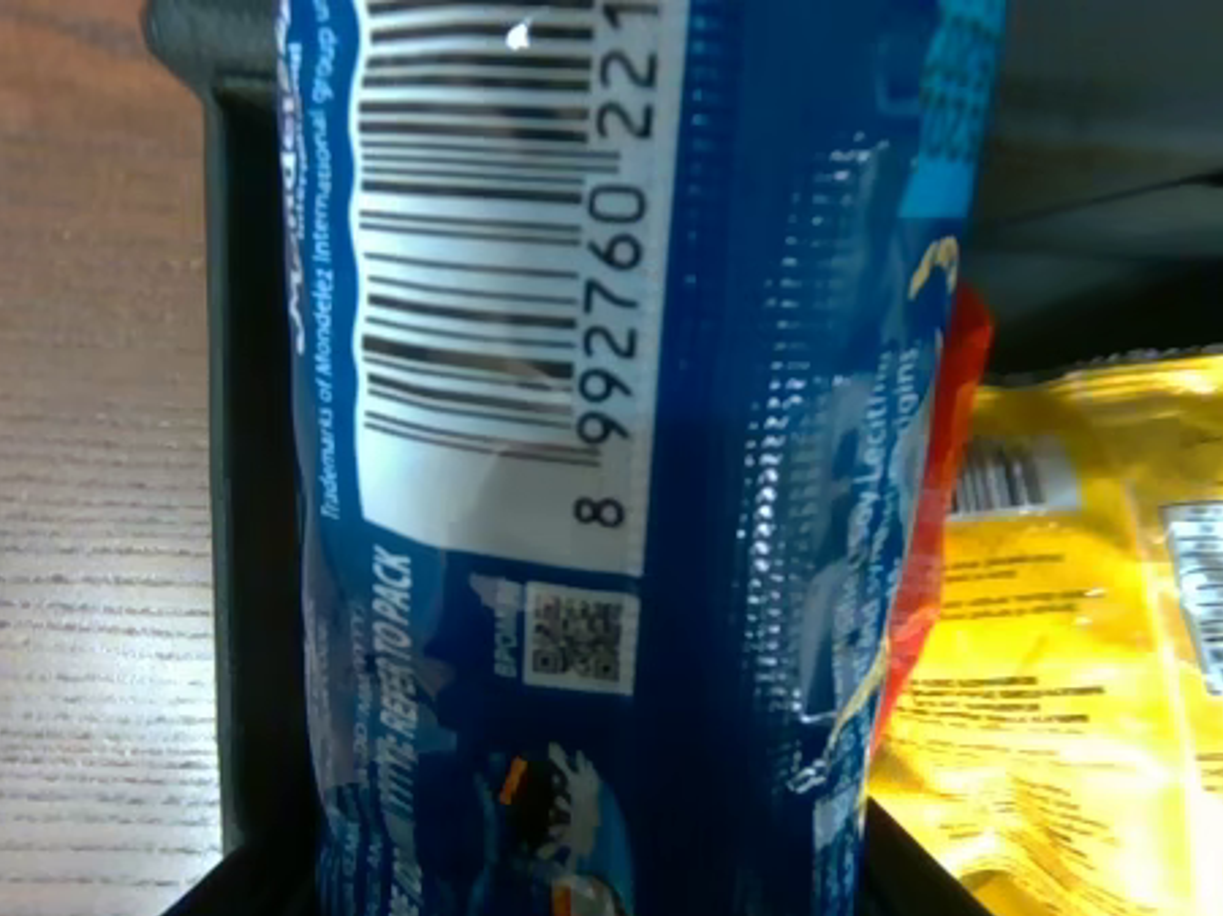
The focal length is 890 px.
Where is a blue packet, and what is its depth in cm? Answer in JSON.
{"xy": [629, 191], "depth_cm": 4.9}
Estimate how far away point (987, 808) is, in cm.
16.1
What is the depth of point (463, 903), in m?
0.058
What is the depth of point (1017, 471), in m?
0.150
